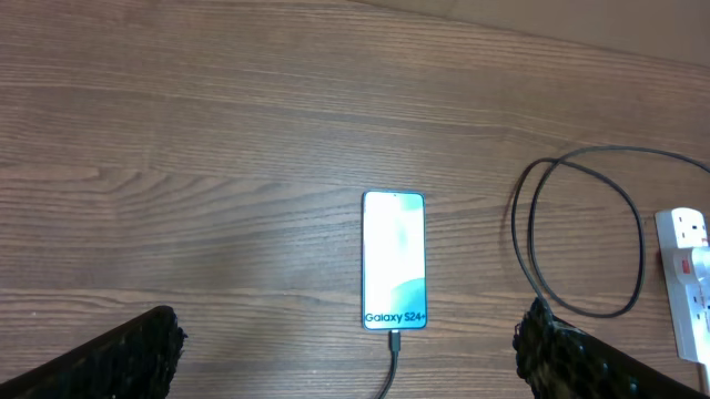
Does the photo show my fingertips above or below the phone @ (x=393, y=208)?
below
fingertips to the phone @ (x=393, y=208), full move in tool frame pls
right by 1.7 inches; down by 4.9 inches; forward by 12.1 inches
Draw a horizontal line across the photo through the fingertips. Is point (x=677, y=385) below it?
yes
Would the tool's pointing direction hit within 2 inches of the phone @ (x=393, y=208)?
no
